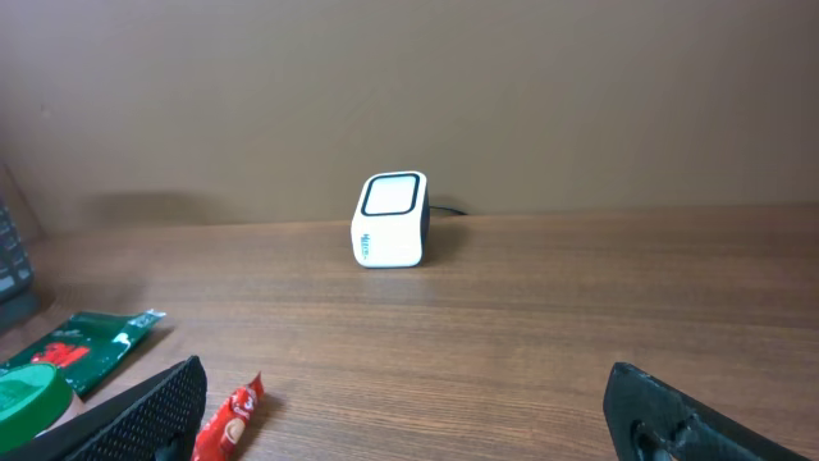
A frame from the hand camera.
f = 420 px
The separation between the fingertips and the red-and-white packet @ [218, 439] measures 271 millimeters.
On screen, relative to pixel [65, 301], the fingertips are lower.
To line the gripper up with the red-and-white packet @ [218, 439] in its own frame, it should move 137 millimeters to the left and 191 millimeters down.
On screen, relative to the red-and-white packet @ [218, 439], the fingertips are higher.
